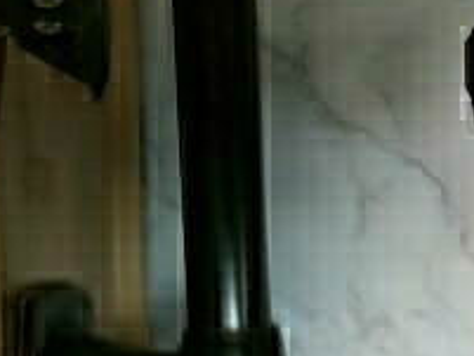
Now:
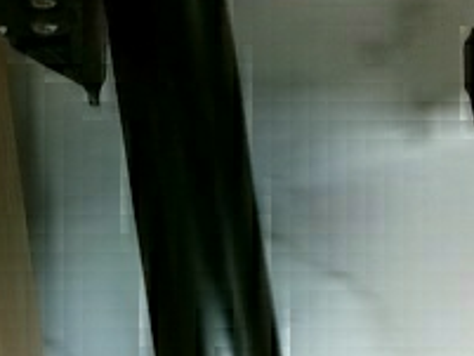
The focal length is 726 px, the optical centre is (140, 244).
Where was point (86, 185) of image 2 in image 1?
hidden
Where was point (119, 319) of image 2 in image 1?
hidden
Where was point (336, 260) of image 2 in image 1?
[415, 155]
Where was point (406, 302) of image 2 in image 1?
[471, 191]
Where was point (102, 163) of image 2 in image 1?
hidden
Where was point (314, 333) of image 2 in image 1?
[393, 213]
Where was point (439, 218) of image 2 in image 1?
out of view
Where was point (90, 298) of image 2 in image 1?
hidden
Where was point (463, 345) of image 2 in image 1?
out of view
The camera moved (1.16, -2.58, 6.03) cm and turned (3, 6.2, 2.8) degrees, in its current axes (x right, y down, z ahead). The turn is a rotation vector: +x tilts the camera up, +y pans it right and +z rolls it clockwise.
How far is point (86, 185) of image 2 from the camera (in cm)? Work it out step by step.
In image 1: hidden, so can't triangulate
Depth ≈ 21.8 cm
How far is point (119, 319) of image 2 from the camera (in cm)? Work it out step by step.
In image 1: hidden, so can't triangulate
Depth ≈ 21.4 cm
